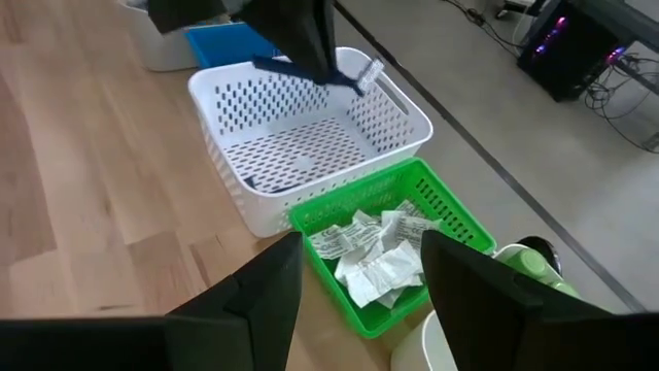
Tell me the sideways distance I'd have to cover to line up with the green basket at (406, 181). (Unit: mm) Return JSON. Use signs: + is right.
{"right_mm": 62}
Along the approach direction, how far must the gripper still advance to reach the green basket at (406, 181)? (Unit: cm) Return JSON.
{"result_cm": 23.0}
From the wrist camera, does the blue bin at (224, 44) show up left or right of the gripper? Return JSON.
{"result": "left"}
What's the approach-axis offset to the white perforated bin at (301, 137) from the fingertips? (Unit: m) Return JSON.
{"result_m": 0.288}
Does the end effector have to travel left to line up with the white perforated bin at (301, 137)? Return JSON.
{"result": true}
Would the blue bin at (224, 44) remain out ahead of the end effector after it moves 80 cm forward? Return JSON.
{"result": false}
